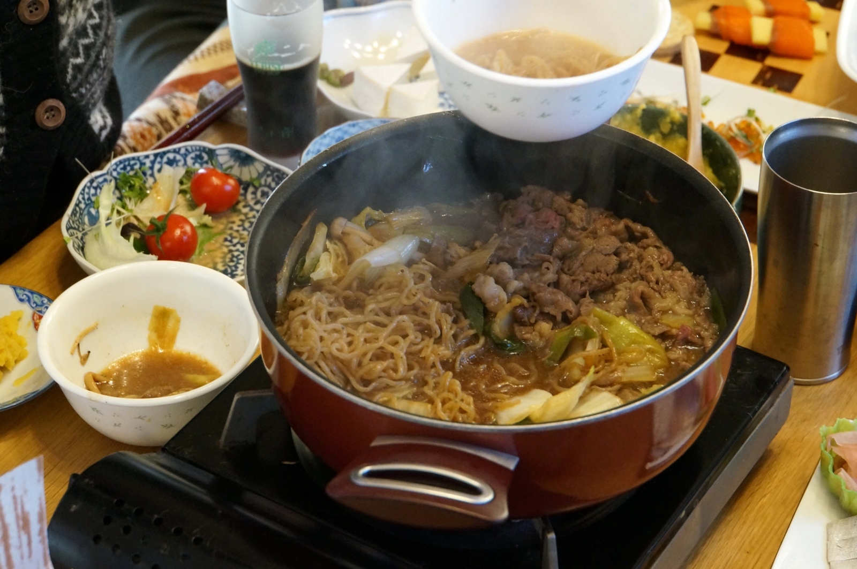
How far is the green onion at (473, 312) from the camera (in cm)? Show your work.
Endpoints: (460, 293), (483, 328)
Actual size ≈ 2.4 cm
Size in the image = √((483 − 460)² + (328 − 293)²) = 42 px
Focal length ≈ 2020 px
Distance = focal length × actual size ÷ size in the image = 2020 × 2.4 ÷ 42 = 115.4 cm
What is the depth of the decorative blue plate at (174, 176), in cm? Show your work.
Endpoints: (62, 233), (290, 171)
Actual size ≈ 15.6 cm
Size in the image = √((290 − 62)² + (233 − 171)²) = 236 px
Distance = focal length × actual size ÷ size in the image = 2020 × 15.6 ÷ 236 = 133.5 cm
